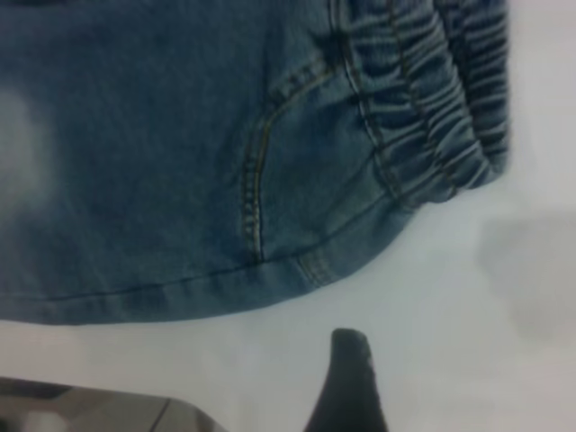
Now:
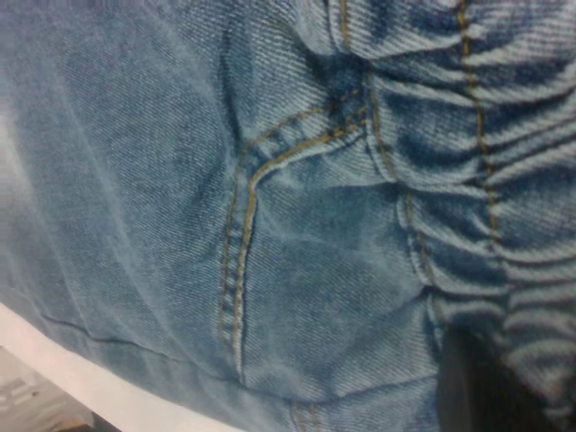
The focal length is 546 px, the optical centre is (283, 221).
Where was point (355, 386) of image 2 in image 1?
[339, 224]
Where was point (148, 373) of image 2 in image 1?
[167, 303]
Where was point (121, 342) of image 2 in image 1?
[142, 289]
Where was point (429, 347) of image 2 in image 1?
[378, 181]
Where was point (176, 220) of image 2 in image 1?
[211, 162]
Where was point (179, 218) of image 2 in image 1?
[212, 160]
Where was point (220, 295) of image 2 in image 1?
[241, 206]
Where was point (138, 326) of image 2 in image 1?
[162, 265]
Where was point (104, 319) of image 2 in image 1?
[127, 274]
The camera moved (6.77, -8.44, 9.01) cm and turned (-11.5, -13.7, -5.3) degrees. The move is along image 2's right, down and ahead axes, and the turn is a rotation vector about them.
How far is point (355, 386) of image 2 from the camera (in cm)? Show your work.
Match in image 1: (339, 224)
Lens distortion: small
Corrected for the turn = (339, 224) rotated by (11.5, 13.7, 5.3) degrees = (484, 122)
Shift in y = 122 - 386 = -264 px
Pixels from centre = 122 - 221 = -99 px
Depth = (focal length * move down - pixels from centre * move ahead) / shift = (546 * (-8.44) - (-99) * 9.01) / (-264) = (-4608.24 - (-891.99)) / (-264) = -3716.25 / (-264) = 14.1 cm
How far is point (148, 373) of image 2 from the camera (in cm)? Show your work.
Match in image 1: (167, 303)
Lens distortion: small
Corrected for the turn = (167, 303) rotated by (11.5, 13.7, 5.3) degrees = (298, 187)
Shift in y = 187 - 373 = -186 px
Pixels from centre = 187 - 221 = -34 px
Depth = (focal length * move down - pixels from centre * move ahead) / shift = (546 * (-8.44) - (-34) * 9.01) / (-186) = (-4608.24 - (-306.34)) / (-186) = -4301.9 / (-186) = 23.1 cm
